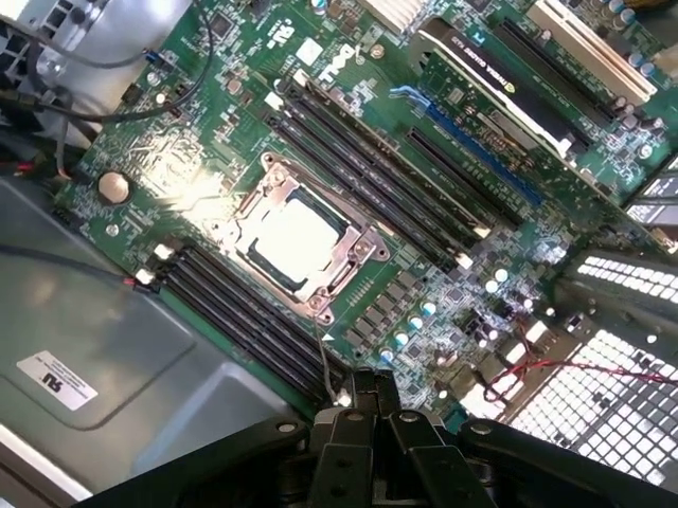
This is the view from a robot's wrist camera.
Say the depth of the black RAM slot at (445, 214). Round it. about 0.26 m
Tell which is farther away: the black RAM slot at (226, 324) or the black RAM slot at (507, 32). the black RAM slot at (226, 324)
